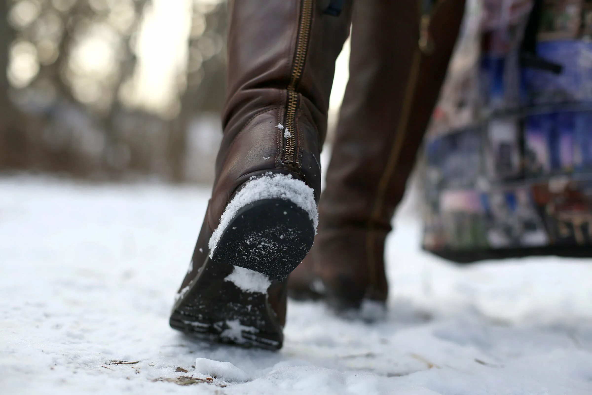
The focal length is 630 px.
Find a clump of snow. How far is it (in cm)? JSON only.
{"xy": [268, 192], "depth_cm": 37.0}
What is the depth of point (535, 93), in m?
0.605
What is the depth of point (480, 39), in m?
0.656
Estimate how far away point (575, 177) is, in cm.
58.4
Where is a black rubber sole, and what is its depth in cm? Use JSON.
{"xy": [226, 311], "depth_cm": 44.9}
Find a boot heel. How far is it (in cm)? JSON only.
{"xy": [266, 227], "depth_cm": 37.1}
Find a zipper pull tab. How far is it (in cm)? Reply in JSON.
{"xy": [425, 35], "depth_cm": 62.8}
